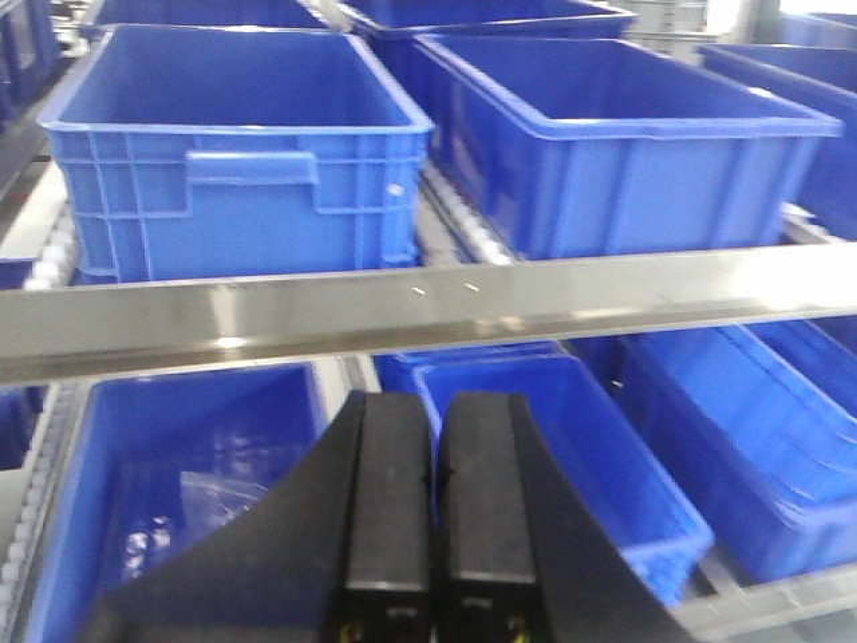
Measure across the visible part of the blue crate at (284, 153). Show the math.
Physical span ≈ 31.3 cm
Opposite edges: (54, 153), (423, 153)
Span in the image = 423 - 54 = 369 px
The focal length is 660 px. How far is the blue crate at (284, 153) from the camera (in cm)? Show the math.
Depth = focal length × physical span / span in the image = 660 × 31.3 / 369 = 56.0 cm
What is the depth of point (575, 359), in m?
1.210
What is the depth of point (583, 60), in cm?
111.0
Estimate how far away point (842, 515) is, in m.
0.964
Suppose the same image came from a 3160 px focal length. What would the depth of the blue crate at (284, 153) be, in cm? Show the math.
Depth = focal length × physical span / span in the image = 3160 × 31.3 / 369 = 268.0 cm
